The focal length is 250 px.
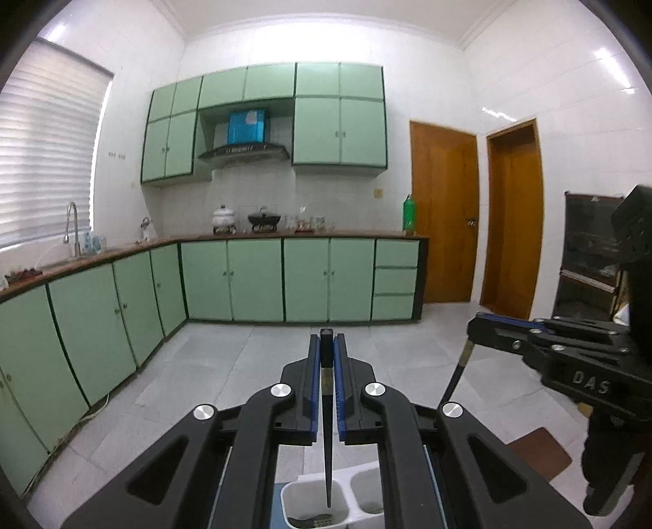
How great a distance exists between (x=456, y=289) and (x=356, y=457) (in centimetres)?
229.6

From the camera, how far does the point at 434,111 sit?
207.5 cm

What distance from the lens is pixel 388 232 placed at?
210.8 cm

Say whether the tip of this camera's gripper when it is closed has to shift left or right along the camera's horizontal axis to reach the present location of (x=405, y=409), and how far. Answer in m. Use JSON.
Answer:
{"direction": "right", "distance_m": 0.027}

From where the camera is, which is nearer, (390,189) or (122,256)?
(122,256)

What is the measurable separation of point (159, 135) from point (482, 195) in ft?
11.129

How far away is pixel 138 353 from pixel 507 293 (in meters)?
3.309

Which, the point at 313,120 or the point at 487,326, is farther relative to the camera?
the point at 313,120

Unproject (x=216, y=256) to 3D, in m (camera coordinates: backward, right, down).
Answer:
(-1.896, -0.892, -0.167)

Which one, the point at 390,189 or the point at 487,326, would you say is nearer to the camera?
the point at 487,326

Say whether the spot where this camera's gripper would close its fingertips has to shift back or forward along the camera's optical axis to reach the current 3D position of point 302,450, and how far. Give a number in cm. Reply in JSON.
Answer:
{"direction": "forward", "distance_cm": 73.5}

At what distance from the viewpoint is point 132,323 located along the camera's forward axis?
1.191 m

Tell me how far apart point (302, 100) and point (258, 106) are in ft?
1.388

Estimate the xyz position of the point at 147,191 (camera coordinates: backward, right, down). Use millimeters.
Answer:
(-1926, -1779, -852)

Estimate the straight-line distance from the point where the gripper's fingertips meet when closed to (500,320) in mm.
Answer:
115

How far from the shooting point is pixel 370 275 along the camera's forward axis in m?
1.965

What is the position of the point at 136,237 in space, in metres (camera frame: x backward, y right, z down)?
(-1.820, -1.760, -0.366)

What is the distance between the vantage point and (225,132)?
6.821ft

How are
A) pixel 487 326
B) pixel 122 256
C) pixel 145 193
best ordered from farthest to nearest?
pixel 145 193, pixel 122 256, pixel 487 326

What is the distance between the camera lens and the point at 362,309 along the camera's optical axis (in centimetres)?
203.6

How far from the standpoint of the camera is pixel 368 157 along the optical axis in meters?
1.825

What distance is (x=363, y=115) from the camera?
1.731 metres

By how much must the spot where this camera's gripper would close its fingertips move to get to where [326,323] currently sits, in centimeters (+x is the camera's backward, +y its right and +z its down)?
(-193.9, 0.6, 35.5)

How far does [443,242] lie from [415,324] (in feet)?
3.247

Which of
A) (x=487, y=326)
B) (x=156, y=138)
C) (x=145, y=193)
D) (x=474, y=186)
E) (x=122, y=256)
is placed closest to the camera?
(x=487, y=326)

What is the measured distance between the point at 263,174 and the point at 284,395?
8.054 feet

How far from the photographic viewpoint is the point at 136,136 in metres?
1.545
